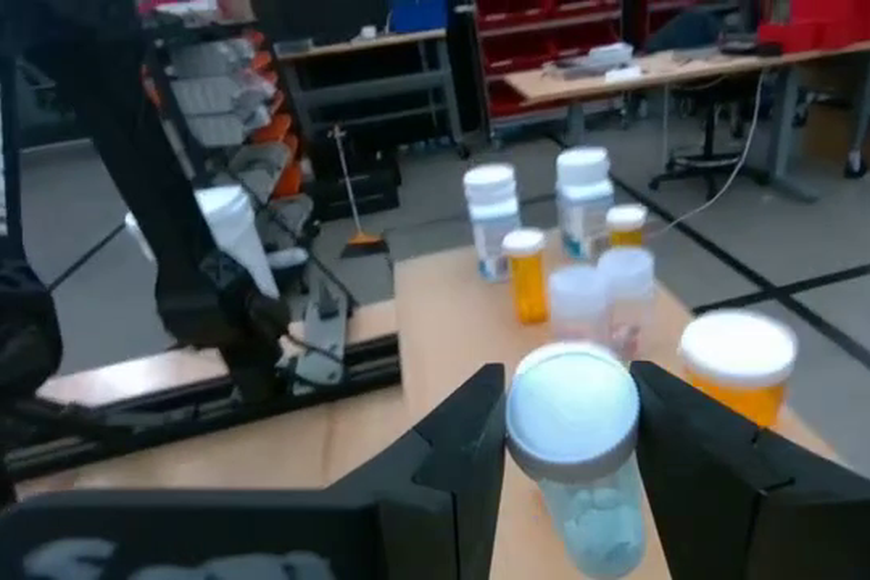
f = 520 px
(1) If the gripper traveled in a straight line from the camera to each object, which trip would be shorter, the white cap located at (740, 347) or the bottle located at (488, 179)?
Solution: The white cap
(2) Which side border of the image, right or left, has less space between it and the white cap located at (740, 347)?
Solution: Right
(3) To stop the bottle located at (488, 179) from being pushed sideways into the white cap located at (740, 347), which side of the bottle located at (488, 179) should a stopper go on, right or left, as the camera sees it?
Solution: Right
